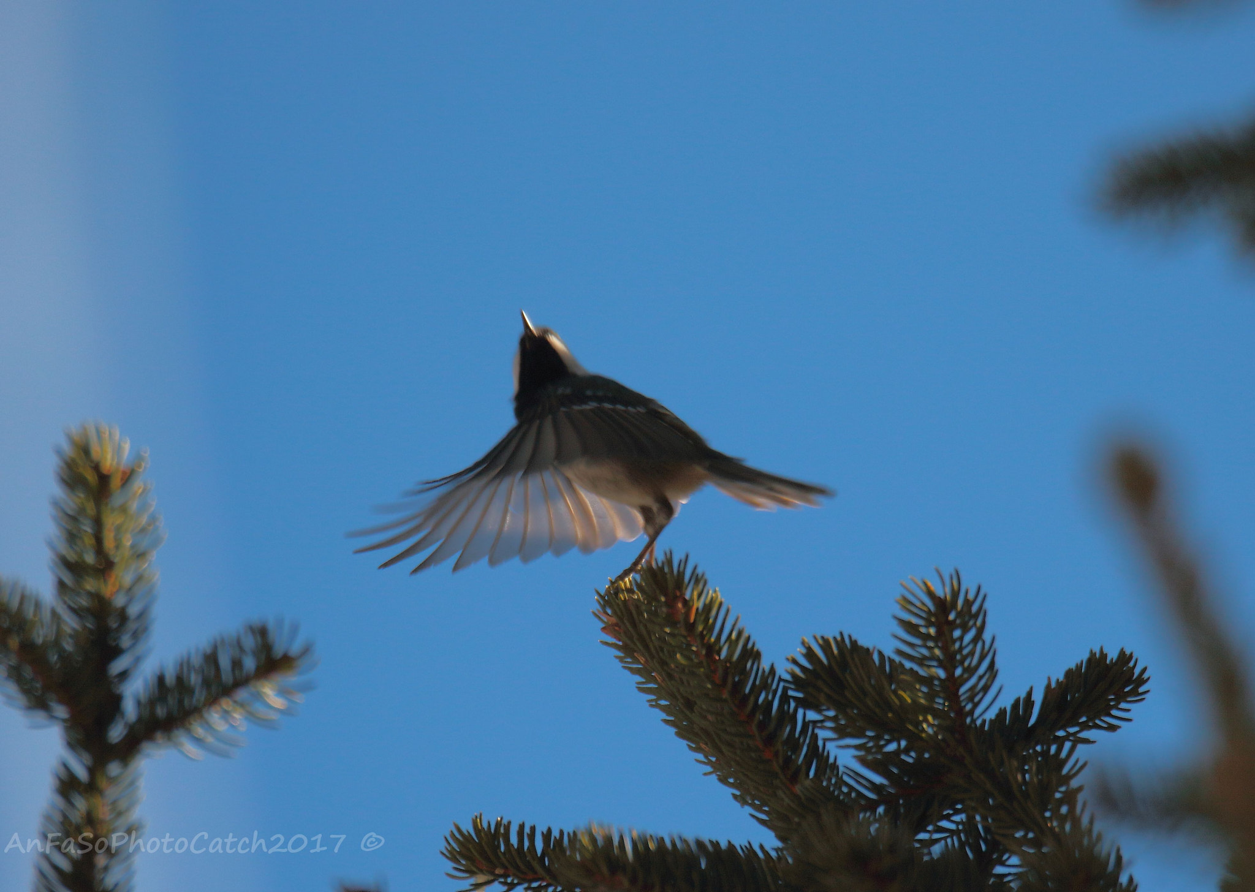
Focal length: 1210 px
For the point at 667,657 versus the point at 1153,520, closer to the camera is the point at 1153,520.
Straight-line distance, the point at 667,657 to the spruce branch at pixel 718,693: 0.8 inches.
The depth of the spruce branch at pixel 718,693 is 13.9 inches.
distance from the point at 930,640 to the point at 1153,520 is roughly 5.0 inches
